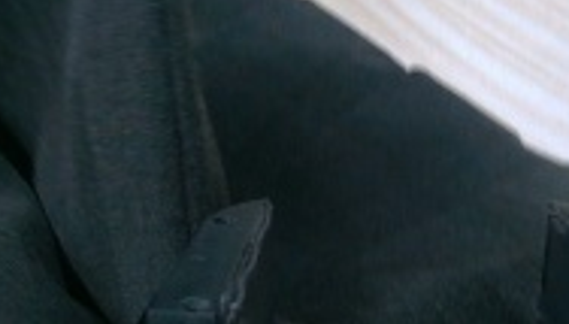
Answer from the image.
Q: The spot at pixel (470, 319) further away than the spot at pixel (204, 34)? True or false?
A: false
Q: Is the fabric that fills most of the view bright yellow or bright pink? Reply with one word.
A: Neither
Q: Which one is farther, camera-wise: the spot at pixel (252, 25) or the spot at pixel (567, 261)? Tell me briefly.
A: The farther one is the spot at pixel (252, 25).
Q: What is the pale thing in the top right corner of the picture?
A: It is a light surface with a streaky, wood-like grain.
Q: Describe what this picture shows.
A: A close-up of dark, folded fabric lying on a pale, streaked surface, with dark gripper fingers reaching in from the bottom and right edges.
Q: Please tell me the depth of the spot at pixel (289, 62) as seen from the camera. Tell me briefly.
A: It's 25 cm away.
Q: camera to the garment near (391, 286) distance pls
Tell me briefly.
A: 19 cm, roughly.
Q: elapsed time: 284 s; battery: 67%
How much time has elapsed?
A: 284 seconds
